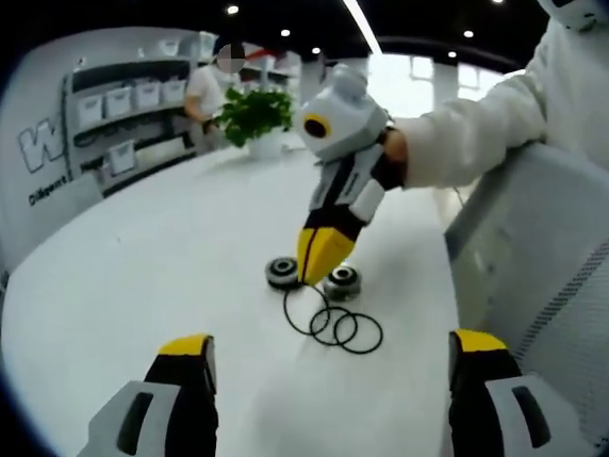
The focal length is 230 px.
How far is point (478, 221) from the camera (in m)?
0.28
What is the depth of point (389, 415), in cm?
11.6
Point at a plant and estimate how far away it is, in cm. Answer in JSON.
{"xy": [251, 114], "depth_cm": 70.8}
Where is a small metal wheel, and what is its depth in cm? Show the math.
Pixel: (343, 283)
Opposite edges: (329, 299), (357, 271)
Span in pixels = √((357 - 329)² + (299 - 271)²) = 40 px
Real span ≈ 4.0 cm
Depth = focal length × real span / span in pixels = 230 × 4.0 / 40 = 23.0 cm
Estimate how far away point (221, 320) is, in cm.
19.4
